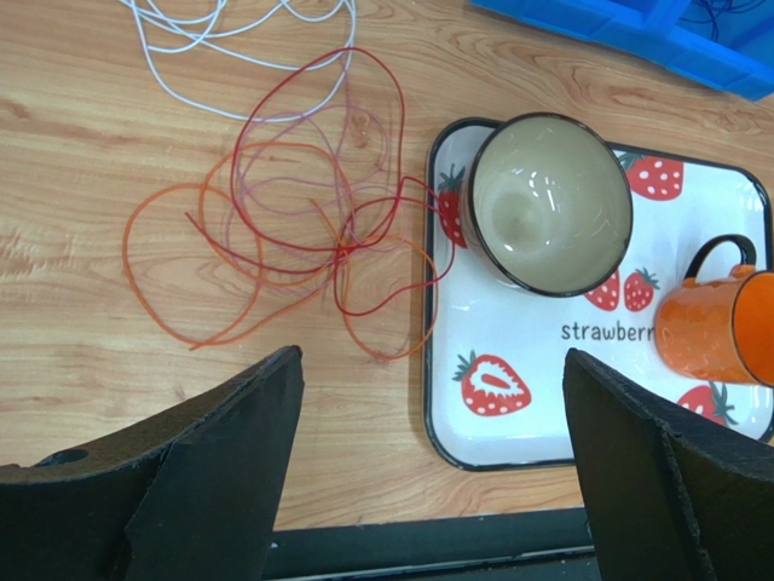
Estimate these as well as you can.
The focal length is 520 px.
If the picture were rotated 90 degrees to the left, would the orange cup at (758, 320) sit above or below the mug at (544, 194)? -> above
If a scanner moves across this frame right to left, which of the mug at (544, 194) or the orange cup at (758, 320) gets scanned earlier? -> the orange cup
